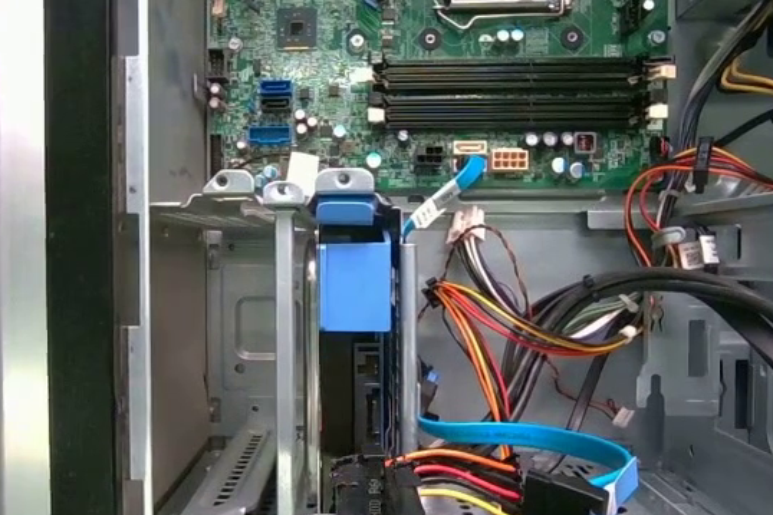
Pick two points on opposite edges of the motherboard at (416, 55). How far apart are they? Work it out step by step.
Real size ≈ 24.5 cm
Endpoints: (209, 55), (665, 55)
Apparent size = 665 - 209 = 456 px
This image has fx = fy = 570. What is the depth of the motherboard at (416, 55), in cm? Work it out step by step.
Depth = focal length * real size / apparent size = 570 * 24.5 / 456 = 30.6 cm
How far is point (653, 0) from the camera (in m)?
0.30
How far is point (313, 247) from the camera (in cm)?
17.9
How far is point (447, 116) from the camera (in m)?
0.30
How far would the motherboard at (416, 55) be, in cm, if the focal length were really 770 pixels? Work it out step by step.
Depth = focal length * real size / apparent size = 770 * 24.5 / 456 = 41.4 cm
